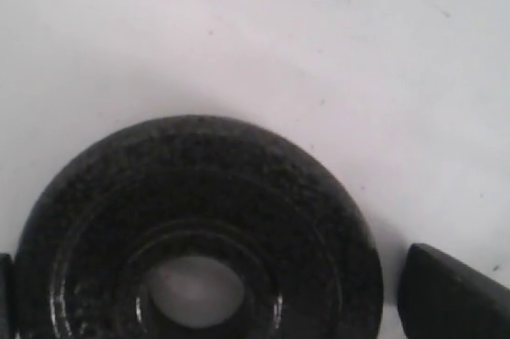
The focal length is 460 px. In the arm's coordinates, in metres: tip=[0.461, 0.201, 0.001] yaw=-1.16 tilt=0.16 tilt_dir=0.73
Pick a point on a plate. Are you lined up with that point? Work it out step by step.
Plate: at (291, 233)
Spot straight below the gripper: (211, 279)
Error right in the picture ≈ 0.018 m
Error up in the picture ≈ 0.017 m
Picture right, in the arm's axes = (cos(yaw), sin(yaw)) = (cos(-1.16), sin(-1.16)) = (0.399, -0.917)
Picture up, in the arm's axes = (-sin(yaw), cos(yaw)) = (0.917, 0.399)
Move = error right × picture right + error up × picture up = 0.018 × (0.399, -0.917) + 0.017 × (0.917, 0.399) = (0.023, -0.010) m
Target = tip + move = (0.461, 0.201) + (0.023, -0.010) = (0.484, 0.191) m
Length of the move = √(0.023² + (-0.010)²) = 0.025 m
Lined up (within 0.02 m)? 0.025 ≥ 0.02, so no
